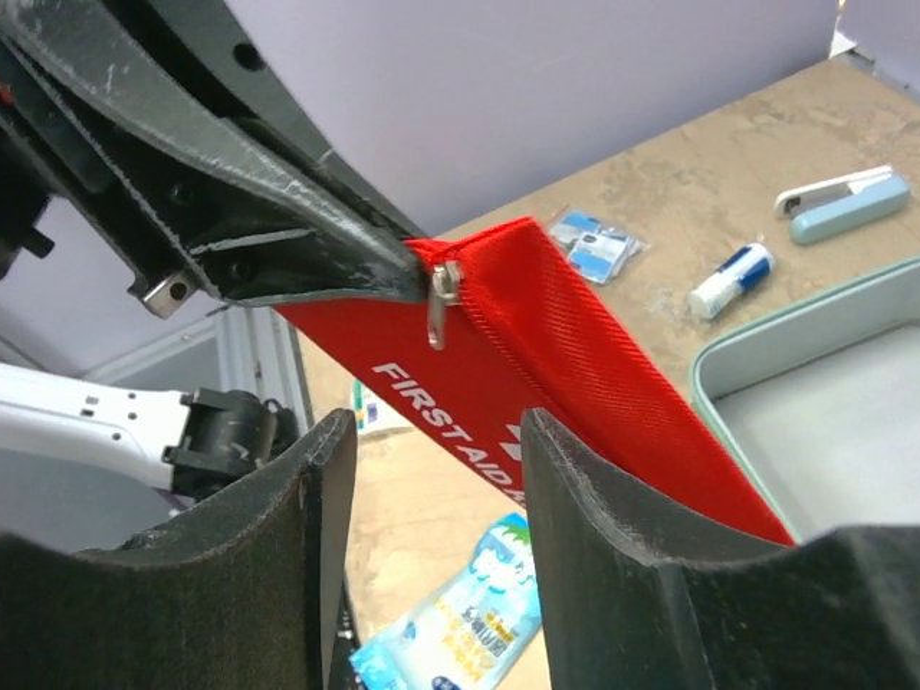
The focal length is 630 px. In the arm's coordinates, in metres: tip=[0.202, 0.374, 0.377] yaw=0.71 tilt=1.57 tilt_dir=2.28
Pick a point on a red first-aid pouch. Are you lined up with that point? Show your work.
Red first-aid pouch: at (541, 351)
Going straight down, the gripper lands: below the image
Gap right in the image ≈ 0.026 m
Gap up in the image ≈ 0.015 m
Image right, in the arm's axes = (cos(yaw), sin(yaw)) = (cos(0.71), sin(0.71)) = (0.758, 0.652)
Image up, in the arm's axes = (-sin(yaw), cos(yaw)) = (-0.652, 0.758)
Move = gap right × image right + gap up × image up = 0.026 × (0.758, 0.652) + 0.015 × (-0.652, 0.758) = (0.010, 0.028) m
Goal = tip + move = (0.202, 0.374) + (0.010, 0.028) = (0.212, 0.402) m
Distance to move = √(0.010² + 0.028²) = 0.030 m
Lined up (within 0.02 m)? 0.030 ≥ 0.02, so no
